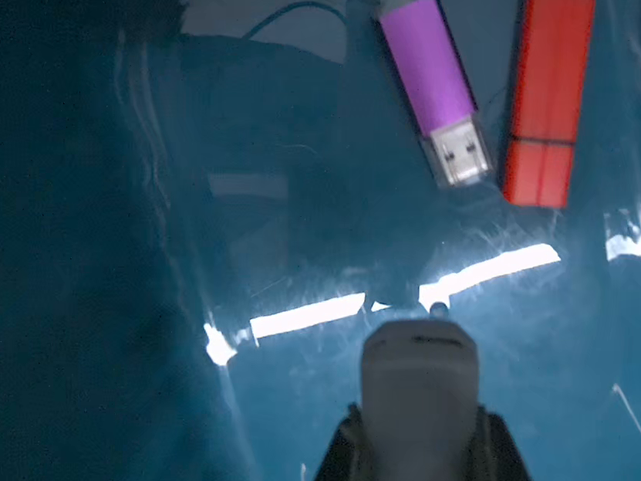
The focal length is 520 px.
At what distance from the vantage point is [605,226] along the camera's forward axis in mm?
134

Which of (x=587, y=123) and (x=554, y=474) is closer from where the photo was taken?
(x=587, y=123)

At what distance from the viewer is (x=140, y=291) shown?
14.6 cm

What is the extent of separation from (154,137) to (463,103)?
77mm

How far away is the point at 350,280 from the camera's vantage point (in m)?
0.148

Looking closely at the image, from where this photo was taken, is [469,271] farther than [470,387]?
Yes

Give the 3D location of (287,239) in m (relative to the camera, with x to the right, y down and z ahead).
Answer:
(-0.007, -0.001, 0.146)

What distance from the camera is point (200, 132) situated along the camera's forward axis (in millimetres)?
138

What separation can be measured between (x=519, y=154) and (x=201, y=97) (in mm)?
81

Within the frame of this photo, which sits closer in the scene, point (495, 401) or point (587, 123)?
point (587, 123)

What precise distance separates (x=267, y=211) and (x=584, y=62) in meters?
0.090

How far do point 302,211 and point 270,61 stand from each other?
0.037 m

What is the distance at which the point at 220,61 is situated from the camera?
0.131 metres

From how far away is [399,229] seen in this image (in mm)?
141

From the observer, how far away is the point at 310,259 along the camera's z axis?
0.482 feet

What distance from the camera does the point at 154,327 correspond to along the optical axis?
150mm

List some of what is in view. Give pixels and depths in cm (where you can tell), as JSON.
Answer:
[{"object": "purple drive", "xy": [433, 83], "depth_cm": 12.3}, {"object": "whitish usb flash drive", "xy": [417, 387]}, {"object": "red drive", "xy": [549, 89], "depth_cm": 11.9}]

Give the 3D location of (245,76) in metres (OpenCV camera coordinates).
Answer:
(-0.018, -0.039, 0.132)
